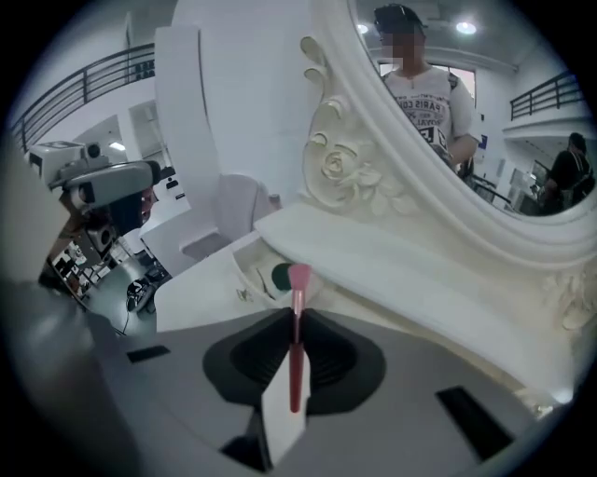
Query: For the spot at pixel (312, 156) and the spot at pixel (395, 126), which is farther from the camera?
Result: The spot at pixel (312, 156), it's more distant.
Query: How far off is the spot at pixel (289, 136) from the spot at pixel (362, 227) in inches?
Result: It's about 10.8 inches.
Query: Which of the spot at pixel (362, 227) and the spot at pixel (417, 182) is at the front, depth-wise?
Result: Closer: the spot at pixel (417, 182)
